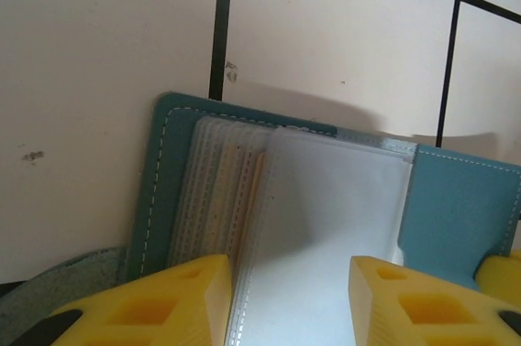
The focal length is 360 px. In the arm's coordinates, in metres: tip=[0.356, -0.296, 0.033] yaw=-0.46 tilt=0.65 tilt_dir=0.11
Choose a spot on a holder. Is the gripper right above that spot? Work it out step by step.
Holder: pixel (460, 202)
Spot straight below the gripper: (279, 264)
Gap right in the image: about 0.089 m
Gap up in the image: about 0.001 m
Image right, in the arm's axes = (cos(yaw), sin(yaw)) = (cos(-0.46), sin(-0.46)) = (0.896, -0.444)
Image up, in the arm's axes = (-sin(yaw), cos(yaw)) = (0.444, 0.896)
Move = gap right * image right + gap up * image up = 0.089 * (0.896, -0.444) + 0.001 * (0.444, 0.896) = (0.080, -0.039) m
New position = tip + move = (0.356, -0.296) + (0.080, -0.039) = (0.436, -0.335) m
Length of the move = sqrt(0.080^2 + (-0.039)^2) = 0.089 m
Lined up (within 0.02 m)? 0.089 >= 0.02, so no
